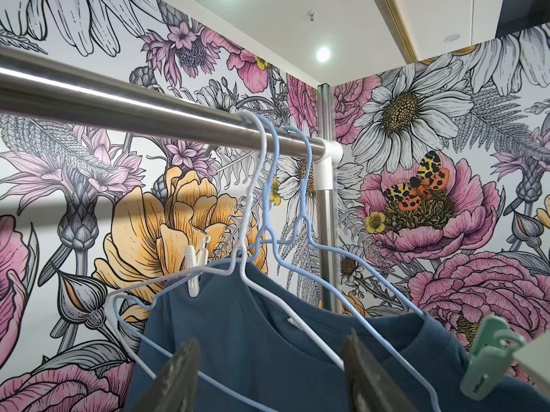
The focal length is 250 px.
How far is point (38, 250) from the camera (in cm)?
26.8
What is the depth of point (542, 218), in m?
0.53
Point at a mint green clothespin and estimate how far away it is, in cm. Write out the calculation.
Pixel: (487, 357)
Opposite edges: (463, 393), (508, 325)
Size in the image = √((508 − 463)² + (393 − 325)²) = 82 px
Physical size ≈ 5.2 cm
Distance = focal length × physical size ÷ size in the image = 250 × 5.2 ÷ 82 = 15.9 cm
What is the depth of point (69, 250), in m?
0.29
